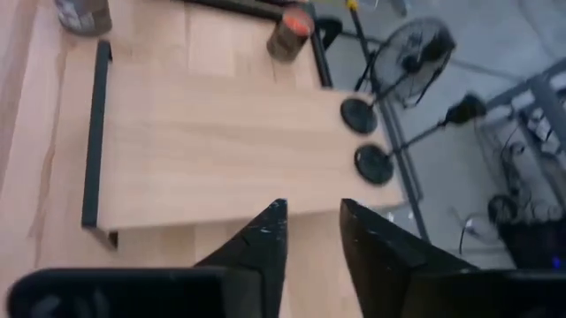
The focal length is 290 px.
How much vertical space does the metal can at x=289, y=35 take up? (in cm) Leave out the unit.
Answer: 8.5
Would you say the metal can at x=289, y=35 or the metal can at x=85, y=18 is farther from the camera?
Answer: metal can at x=289, y=35
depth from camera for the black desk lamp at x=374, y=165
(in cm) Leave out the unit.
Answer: 42.2
